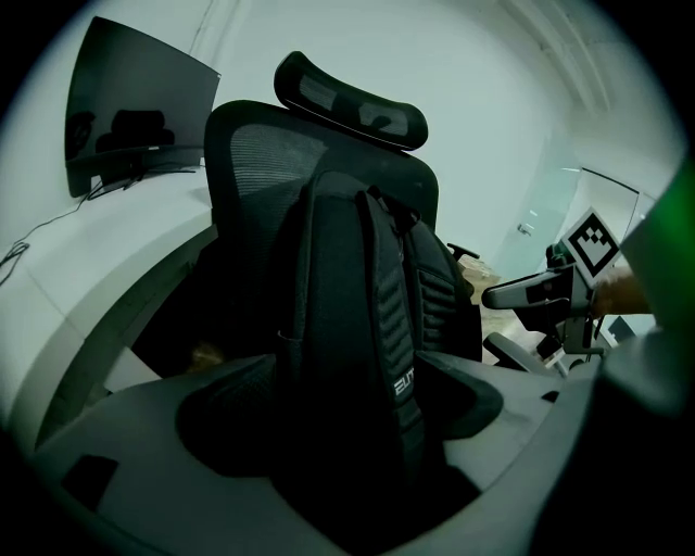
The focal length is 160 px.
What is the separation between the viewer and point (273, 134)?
202 mm

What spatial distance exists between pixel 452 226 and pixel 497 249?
101.6 centimetres

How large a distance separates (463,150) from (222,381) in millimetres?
1945

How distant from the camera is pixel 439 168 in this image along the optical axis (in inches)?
46.97

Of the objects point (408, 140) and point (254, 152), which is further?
point (408, 140)

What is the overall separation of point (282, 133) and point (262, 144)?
4.9cm

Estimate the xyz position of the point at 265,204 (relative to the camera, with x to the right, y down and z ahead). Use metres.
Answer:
(-0.117, -0.103, 0.206)

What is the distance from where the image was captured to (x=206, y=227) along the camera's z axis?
0.173 meters

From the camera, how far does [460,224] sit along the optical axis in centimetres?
155.5

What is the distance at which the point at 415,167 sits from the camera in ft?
1.240

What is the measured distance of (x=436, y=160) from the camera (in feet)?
3.754

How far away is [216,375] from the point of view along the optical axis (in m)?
0.070

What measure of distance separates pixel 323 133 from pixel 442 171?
58.03 inches

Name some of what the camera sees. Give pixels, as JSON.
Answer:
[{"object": "backpack", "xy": [348, 283]}, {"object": "shoulder strap", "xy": [397, 359]}]

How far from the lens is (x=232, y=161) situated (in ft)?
0.575

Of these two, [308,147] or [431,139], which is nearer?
[308,147]

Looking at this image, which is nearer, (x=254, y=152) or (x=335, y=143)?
(x=254, y=152)

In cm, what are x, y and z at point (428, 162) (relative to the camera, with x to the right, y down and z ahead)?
(68.5, -99.2, 115.2)
